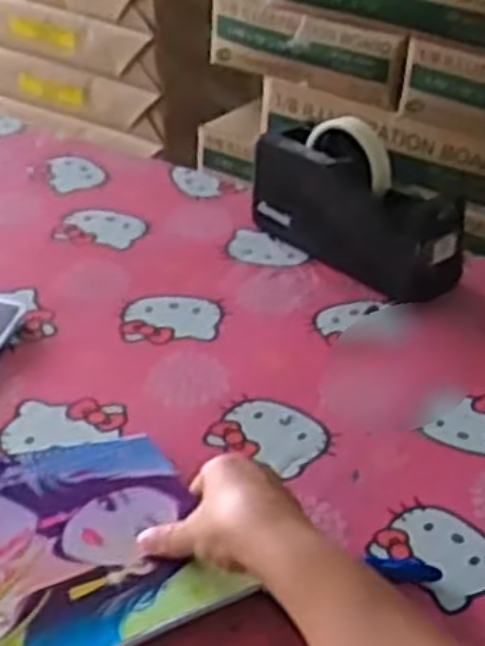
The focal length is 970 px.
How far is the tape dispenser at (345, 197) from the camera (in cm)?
88.1
